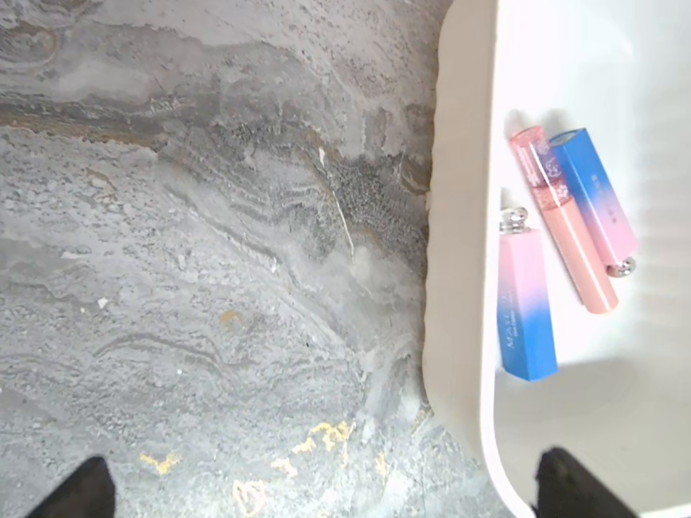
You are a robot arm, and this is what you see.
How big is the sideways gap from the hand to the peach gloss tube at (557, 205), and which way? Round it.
Right 0.12 m.
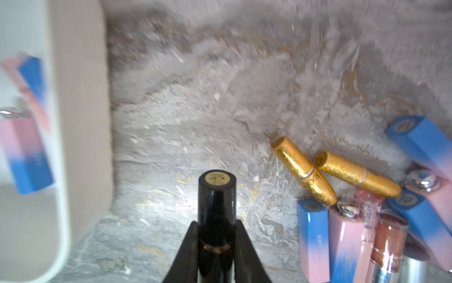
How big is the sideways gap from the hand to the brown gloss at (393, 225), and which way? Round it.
Right 0.16 m.
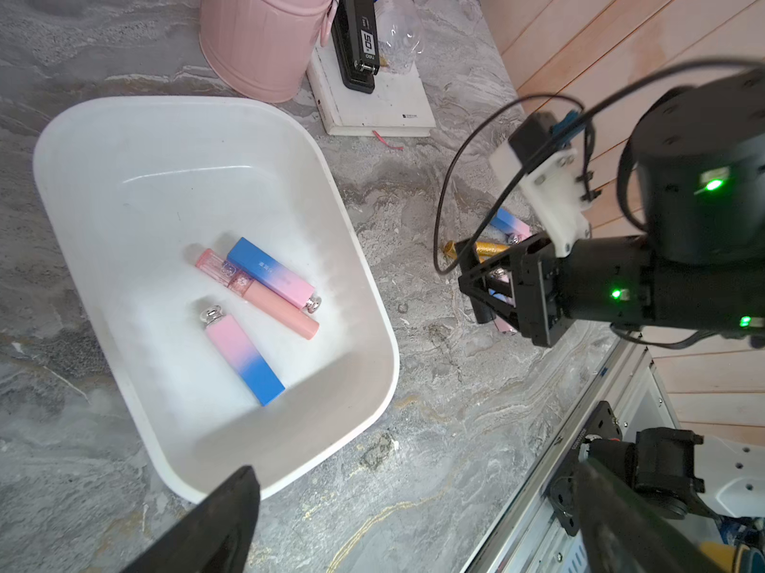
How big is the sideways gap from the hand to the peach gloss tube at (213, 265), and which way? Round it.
Left 0.16 m.
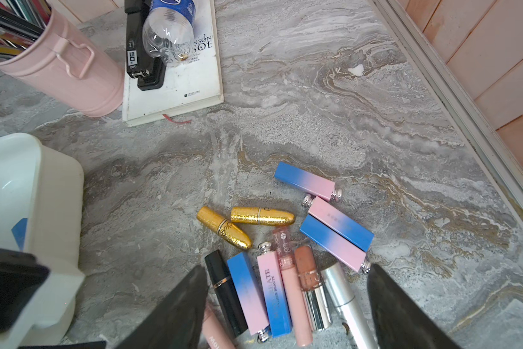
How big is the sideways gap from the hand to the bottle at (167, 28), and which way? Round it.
Left 0.16 m.
